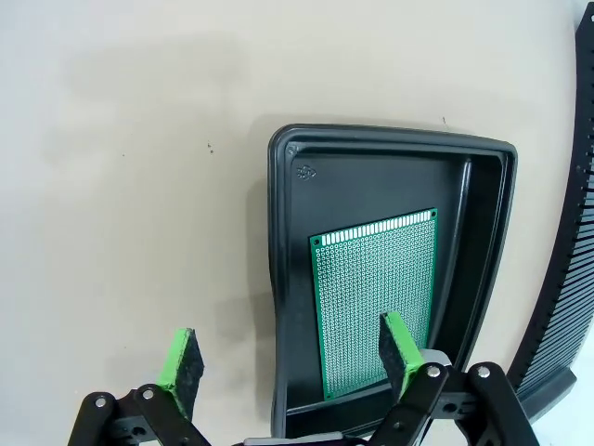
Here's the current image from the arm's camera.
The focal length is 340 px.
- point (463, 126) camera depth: 6.8 inches
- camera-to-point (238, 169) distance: 5.6 inches
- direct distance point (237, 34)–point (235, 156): 2.1 inches
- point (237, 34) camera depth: 4.9 inches
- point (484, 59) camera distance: 6.5 inches
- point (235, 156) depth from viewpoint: 5.5 inches
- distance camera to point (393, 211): 6.8 inches
